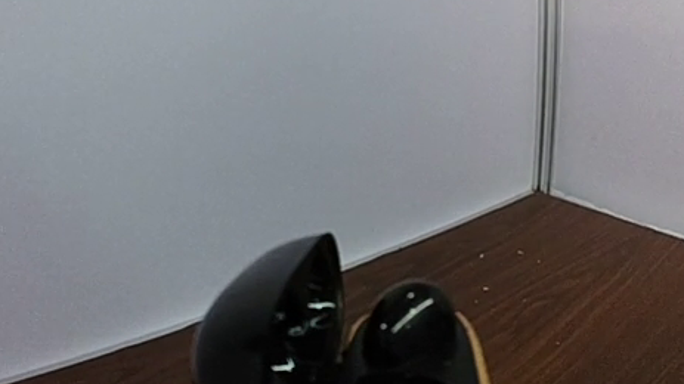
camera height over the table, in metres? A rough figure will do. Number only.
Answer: 0.35
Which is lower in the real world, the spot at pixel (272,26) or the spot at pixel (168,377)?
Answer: spot at pixel (168,377)
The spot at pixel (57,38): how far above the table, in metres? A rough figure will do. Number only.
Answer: 0.35
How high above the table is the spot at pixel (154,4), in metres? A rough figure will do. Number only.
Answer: 0.37
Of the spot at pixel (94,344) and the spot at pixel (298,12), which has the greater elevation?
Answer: spot at pixel (298,12)
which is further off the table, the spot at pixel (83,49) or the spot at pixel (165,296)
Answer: spot at pixel (83,49)
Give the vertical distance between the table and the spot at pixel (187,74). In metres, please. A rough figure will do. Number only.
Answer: 0.29
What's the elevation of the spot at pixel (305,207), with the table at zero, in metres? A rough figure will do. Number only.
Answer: 0.09
